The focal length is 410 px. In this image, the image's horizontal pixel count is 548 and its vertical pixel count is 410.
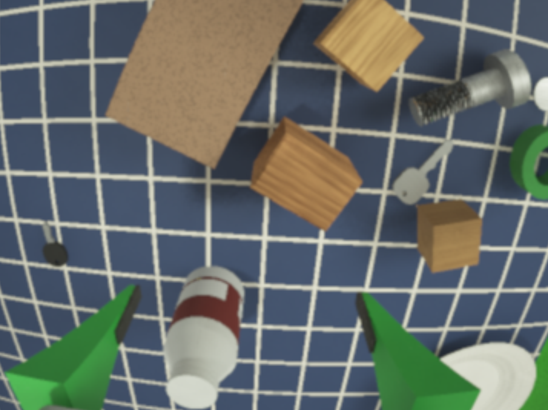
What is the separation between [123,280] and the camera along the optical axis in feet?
1.04

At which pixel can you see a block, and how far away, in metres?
(304, 175), 0.226 metres

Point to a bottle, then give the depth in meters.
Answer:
[203, 337], 0.238 meters

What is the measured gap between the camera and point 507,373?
1.153 ft

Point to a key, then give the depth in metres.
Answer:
(416, 177), 0.278 metres

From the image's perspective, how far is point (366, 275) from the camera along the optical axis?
1.025 feet

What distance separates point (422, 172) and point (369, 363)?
0.18m

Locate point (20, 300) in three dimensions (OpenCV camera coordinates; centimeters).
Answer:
(-23.6, 8.8, 32.7)

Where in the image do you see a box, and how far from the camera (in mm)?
(204,46), 191 mm

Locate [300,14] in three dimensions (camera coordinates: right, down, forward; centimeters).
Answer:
(1.7, -12.0, 24.0)

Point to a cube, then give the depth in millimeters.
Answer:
[448,235], 259 millimeters

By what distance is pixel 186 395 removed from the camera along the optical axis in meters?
0.22

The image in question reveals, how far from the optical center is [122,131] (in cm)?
26.9

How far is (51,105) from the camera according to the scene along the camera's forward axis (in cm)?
26.1

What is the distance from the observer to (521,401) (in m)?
0.35

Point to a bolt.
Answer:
(476, 89)

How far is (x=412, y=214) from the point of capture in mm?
292
